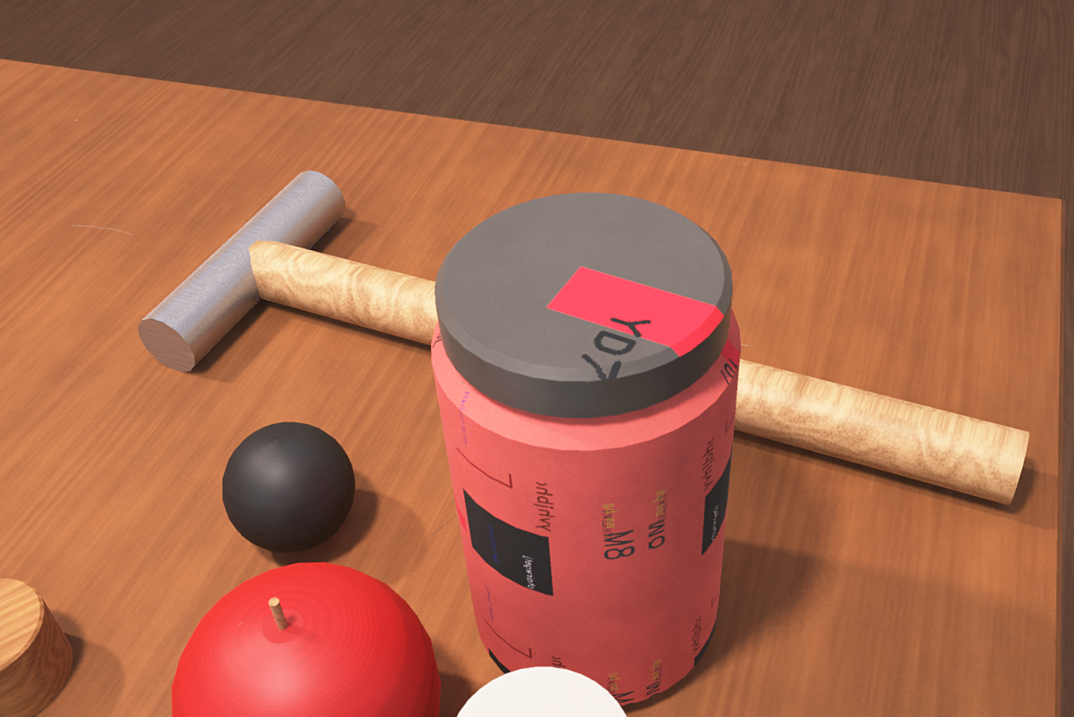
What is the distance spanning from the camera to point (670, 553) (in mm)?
273

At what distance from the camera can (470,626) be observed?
0.34 metres

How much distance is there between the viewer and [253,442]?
1.147 ft

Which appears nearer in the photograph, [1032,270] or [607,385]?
[607,385]

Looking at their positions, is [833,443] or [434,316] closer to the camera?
[833,443]

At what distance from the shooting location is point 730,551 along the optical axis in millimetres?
358

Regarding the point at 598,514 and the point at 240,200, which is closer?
the point at 598,514

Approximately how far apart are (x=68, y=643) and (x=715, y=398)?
0.22 m

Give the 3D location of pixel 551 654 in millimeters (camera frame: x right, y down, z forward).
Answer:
(4, 80, 298)

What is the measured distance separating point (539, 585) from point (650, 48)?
223.0 centimetres

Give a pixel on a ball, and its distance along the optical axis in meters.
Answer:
(288,487), 0.341 meters

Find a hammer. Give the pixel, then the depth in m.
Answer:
[412,316], 0.426 m

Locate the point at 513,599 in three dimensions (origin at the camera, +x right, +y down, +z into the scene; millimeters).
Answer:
(-6, 63, 289)

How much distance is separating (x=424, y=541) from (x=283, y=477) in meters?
0.06

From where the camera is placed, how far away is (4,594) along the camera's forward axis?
0.33 metres

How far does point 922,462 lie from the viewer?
36.0cm

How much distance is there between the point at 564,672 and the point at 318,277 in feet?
0.94

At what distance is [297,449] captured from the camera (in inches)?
13.63

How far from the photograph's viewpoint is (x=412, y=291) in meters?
0.43
